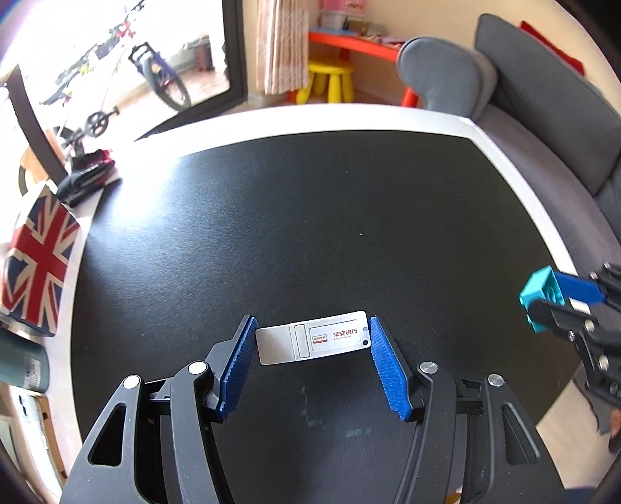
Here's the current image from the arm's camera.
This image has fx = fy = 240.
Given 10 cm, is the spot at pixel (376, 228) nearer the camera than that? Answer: No.
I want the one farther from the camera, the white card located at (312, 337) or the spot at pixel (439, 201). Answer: spot at pixel (439, 201)
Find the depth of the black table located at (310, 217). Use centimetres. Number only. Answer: 22.4
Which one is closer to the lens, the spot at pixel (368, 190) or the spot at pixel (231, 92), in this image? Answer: spot at pixel (368, 190)
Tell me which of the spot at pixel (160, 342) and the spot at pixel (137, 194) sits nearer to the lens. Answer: spot at pixel (160, 342)
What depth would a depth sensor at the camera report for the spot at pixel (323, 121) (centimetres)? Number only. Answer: 31.3
